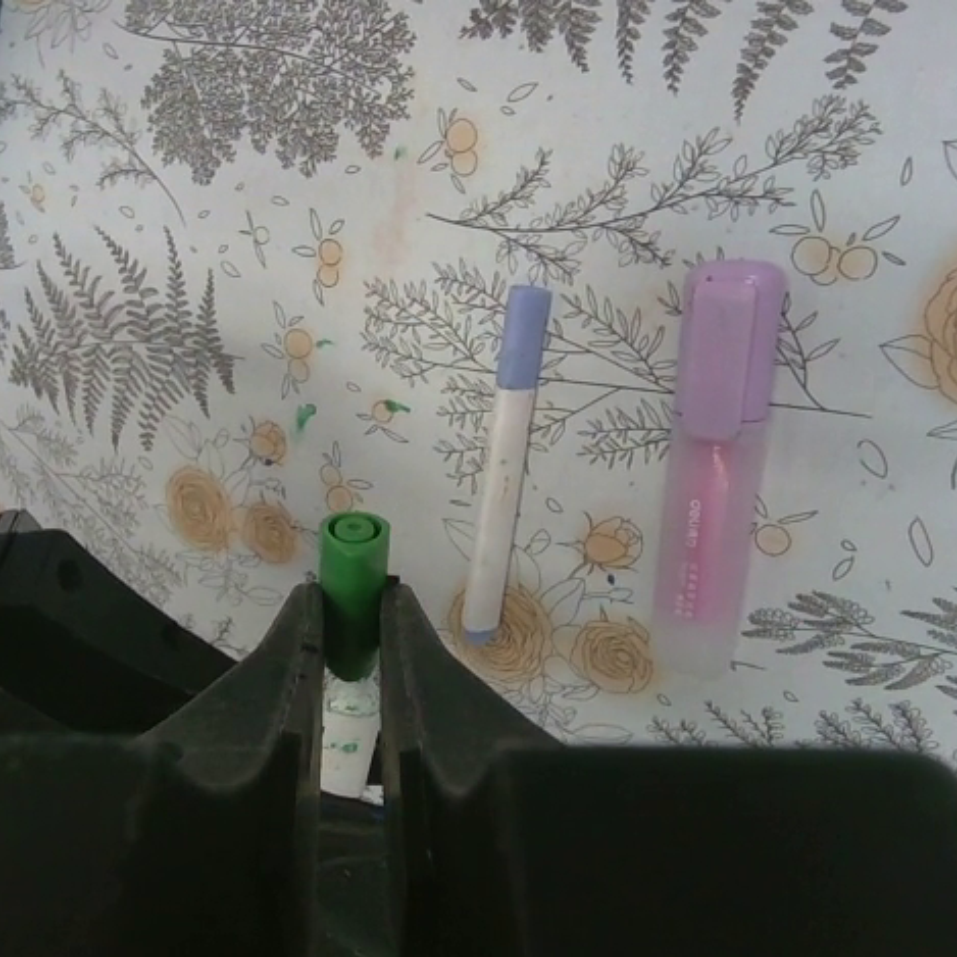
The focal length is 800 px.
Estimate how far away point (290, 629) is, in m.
0.116
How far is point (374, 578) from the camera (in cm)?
13.5
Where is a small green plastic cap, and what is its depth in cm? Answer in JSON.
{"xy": [351, 541], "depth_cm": 13.3}
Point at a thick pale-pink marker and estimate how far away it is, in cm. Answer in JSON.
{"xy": [733, 296], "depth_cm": 19.7}
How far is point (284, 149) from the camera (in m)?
0.278
